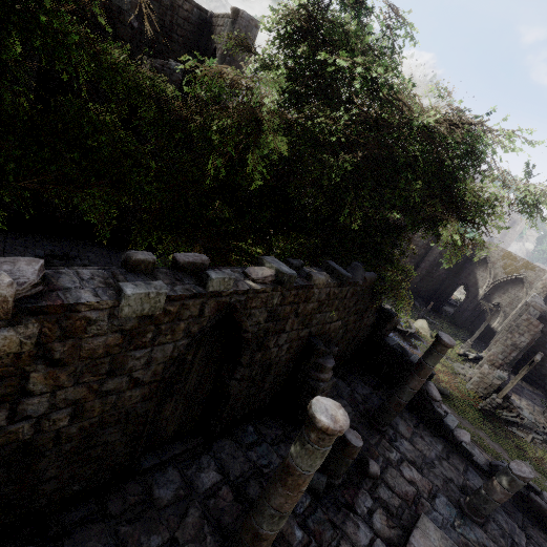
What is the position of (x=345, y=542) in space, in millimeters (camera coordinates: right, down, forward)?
(1641, 6087, 7317)

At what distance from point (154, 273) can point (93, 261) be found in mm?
12437

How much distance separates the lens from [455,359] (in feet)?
83.9

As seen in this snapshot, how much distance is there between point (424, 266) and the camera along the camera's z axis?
123 feet

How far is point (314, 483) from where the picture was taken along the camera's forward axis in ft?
26.5

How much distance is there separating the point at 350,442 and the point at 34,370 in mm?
6999

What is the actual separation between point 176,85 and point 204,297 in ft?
44.6

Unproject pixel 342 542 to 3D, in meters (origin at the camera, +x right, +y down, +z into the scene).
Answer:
(1.56, 6.06, 7.28)

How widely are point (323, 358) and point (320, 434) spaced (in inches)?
202

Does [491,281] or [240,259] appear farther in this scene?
[491,281]

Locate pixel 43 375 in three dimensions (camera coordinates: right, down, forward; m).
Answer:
(-2.72, 1.22, 3.96)

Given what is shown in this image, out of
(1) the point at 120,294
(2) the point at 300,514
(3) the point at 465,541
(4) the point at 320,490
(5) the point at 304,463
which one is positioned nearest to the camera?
(1) the point at 120,294

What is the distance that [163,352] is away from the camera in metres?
5.23

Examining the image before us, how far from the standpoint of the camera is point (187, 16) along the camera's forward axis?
876 inches

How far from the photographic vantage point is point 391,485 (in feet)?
30.9

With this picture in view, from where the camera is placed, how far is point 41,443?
4568 mm

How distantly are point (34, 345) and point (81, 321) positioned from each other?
1.66 ft

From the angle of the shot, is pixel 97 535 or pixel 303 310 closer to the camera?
pixel 97 535

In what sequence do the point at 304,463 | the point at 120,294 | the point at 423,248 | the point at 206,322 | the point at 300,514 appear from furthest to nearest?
the point at 423,248
the point at 300,514
the point at 206,322
the point at 304,463
the point at 120,294

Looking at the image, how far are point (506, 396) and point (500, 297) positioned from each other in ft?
66.7

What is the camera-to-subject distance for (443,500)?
973cm

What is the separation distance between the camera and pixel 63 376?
417cm
